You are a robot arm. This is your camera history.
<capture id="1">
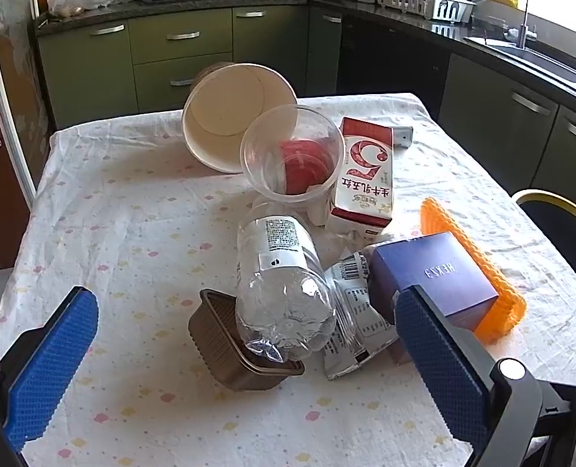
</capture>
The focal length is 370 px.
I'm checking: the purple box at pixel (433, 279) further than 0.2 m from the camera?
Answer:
yep
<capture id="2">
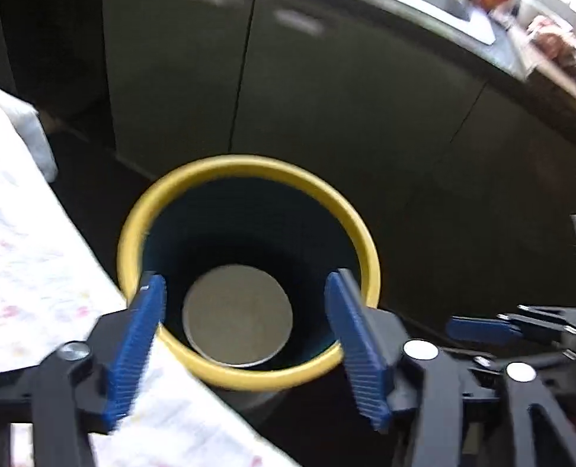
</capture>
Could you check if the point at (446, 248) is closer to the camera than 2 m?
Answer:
yep
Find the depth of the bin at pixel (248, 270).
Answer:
about 0.460 m
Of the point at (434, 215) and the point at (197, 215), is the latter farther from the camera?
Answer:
nope
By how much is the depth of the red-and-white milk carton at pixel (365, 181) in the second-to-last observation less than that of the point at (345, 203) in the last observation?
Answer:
0.063 m
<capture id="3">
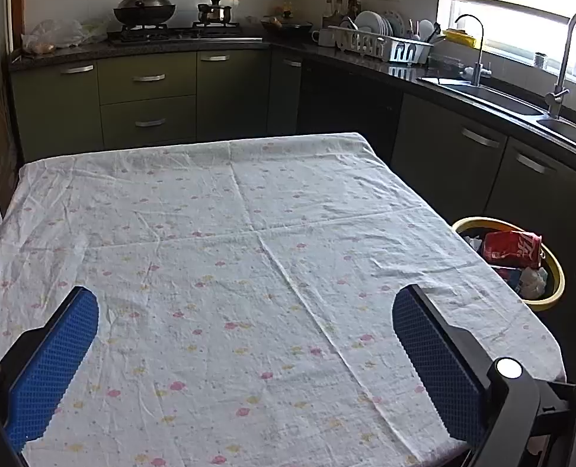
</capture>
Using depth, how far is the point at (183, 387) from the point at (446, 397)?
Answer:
about 0.225 m
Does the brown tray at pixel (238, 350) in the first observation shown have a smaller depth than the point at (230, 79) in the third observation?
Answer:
yep
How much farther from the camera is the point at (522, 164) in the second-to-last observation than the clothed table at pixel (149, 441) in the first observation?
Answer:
0.329 m
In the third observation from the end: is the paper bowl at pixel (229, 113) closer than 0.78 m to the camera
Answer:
yep
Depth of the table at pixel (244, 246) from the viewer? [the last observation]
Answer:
about 0.408 m
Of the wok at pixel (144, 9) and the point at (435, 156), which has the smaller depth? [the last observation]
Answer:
the point at (435, 156)
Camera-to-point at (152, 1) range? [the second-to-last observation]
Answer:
about 0.586 m
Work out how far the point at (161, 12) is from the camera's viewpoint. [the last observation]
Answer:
about 1.441 m
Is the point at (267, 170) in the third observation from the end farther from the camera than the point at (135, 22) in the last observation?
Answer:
nope
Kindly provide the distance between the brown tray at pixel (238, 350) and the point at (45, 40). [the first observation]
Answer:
about 1.539 m
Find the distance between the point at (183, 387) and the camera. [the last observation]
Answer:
about 0.255 m
